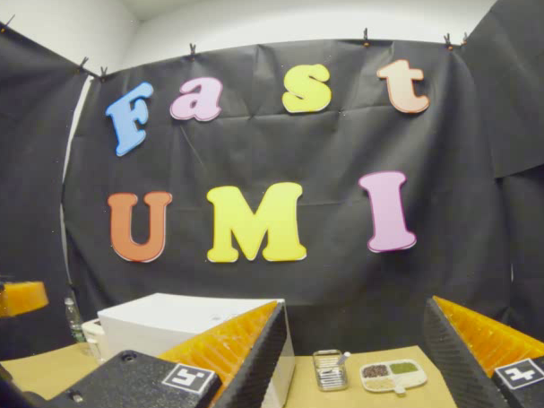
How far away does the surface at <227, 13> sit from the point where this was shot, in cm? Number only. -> 156.7
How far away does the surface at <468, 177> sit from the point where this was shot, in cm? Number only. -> 81.8
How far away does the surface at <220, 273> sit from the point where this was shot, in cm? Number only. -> 101.8
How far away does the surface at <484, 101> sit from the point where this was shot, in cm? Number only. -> 80.2
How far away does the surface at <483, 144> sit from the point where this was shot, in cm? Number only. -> 81.0
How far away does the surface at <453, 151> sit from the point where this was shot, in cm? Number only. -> 85.8
